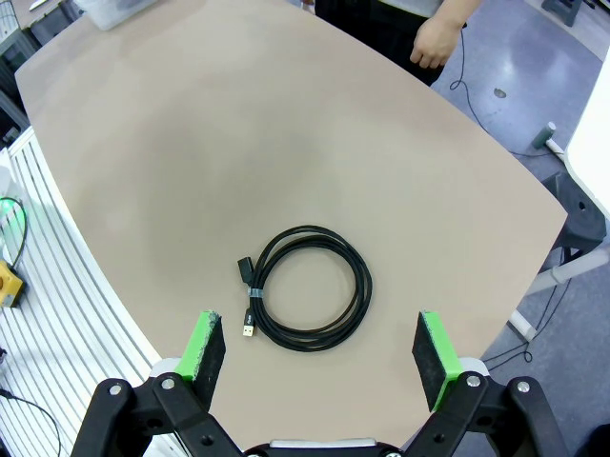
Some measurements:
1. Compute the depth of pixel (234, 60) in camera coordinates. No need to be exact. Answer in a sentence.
Pixel (234, 60) is at a depth of 0.57 metres.
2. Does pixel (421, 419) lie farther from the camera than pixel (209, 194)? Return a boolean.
False
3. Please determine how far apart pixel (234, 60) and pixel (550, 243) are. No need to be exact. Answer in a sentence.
The real-world distance between pixel (234, 60) and pixel (550, 243) is approximately 0.63 metres.
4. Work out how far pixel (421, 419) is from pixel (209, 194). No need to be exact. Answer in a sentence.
From pixel (421, 419) to pixel (209, 194) it is 0.42 metres.
